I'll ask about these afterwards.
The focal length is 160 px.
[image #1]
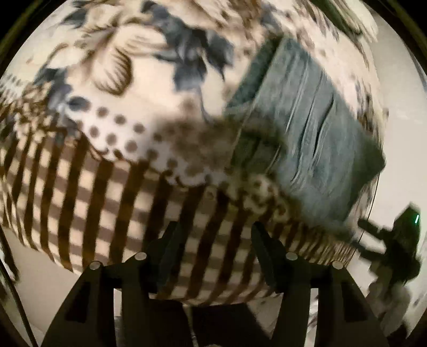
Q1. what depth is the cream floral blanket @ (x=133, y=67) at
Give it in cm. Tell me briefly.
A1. It's roughly 11.2 centimetres from the lens.

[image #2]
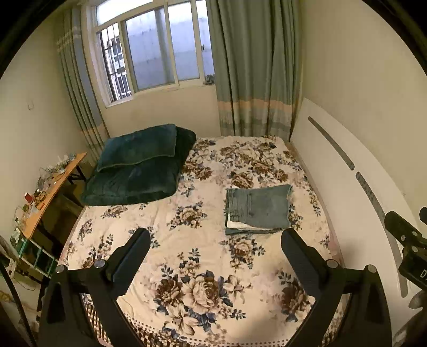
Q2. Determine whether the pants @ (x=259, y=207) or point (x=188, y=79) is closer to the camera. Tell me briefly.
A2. I'd say the pants @ (x=259, y=207).

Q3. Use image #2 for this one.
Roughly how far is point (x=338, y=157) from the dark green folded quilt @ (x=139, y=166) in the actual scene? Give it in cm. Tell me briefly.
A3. The distance is about 141.1 centimetres.

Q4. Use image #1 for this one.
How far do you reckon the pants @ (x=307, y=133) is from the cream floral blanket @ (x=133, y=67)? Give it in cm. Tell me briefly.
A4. Approximately 21.5 centimetres.

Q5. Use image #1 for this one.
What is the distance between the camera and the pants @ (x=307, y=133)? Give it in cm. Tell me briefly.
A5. 18.5 centimetres.

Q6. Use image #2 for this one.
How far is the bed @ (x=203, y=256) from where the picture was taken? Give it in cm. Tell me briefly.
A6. The depth is 77.5 centimetres.

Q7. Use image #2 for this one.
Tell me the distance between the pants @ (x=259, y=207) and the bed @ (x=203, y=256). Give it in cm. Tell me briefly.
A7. My estimate is 38.0 centimetres.

